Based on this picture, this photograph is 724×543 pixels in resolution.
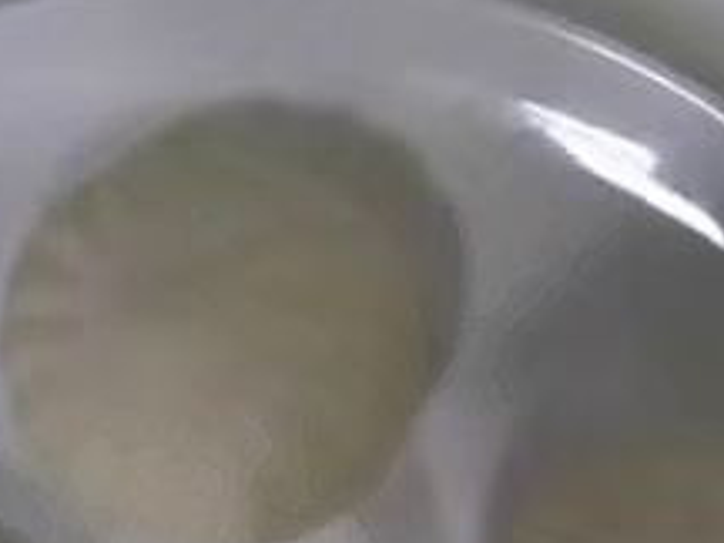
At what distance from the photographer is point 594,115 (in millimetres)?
234

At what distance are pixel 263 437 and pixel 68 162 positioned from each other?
0.07m

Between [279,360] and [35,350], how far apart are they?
4.8 centimetres

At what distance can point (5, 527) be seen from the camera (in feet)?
0.83

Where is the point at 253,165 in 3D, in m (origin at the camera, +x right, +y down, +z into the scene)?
(-0.021, -0.021, 0.239)

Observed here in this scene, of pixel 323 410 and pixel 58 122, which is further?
pixel 58 122

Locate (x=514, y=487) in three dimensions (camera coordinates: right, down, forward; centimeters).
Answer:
(3.3, 4.8, 24.1)

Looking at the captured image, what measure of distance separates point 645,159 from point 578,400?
55 millimetres

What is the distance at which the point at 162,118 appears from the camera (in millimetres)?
249

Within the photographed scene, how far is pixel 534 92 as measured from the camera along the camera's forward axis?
23.5 cm

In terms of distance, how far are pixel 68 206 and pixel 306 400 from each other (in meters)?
0.06

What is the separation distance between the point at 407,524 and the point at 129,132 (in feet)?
0.33

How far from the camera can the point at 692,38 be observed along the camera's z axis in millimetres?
252

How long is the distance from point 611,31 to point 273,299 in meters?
0.10

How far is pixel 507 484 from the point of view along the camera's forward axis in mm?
242

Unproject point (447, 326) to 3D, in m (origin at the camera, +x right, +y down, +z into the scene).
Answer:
(0.019, 0.012, 0.246)

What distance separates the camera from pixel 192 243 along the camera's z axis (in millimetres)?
234

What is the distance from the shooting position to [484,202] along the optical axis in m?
0.24

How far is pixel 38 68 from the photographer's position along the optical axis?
24.7 cm
